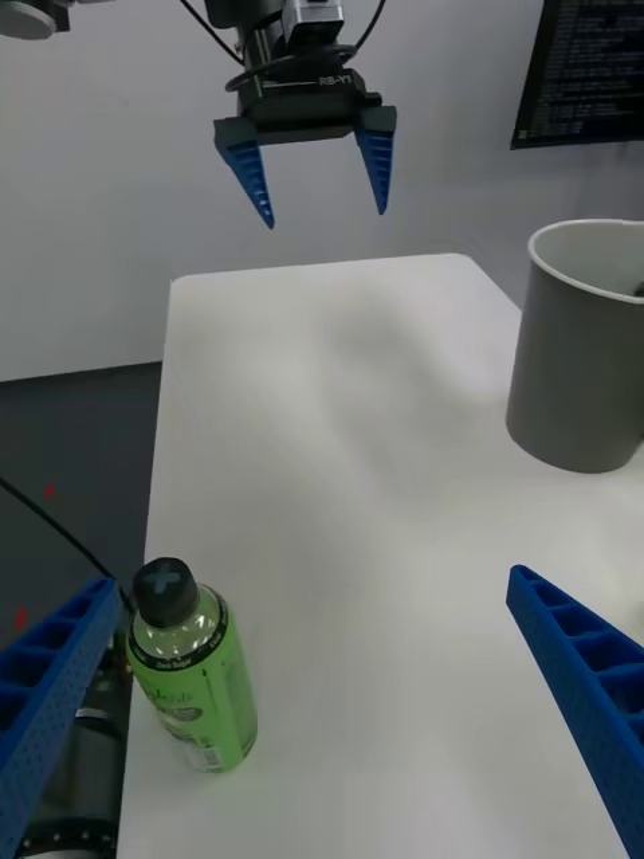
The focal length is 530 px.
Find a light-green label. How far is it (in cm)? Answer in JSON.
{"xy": [195, 678], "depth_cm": 28.3}
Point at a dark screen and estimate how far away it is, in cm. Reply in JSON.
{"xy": [592, 66], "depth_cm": 135.9}
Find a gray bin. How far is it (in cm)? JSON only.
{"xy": [577, 349], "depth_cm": 51.2}
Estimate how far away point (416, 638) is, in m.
0.46
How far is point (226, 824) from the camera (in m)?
0.35
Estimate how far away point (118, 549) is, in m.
1.42
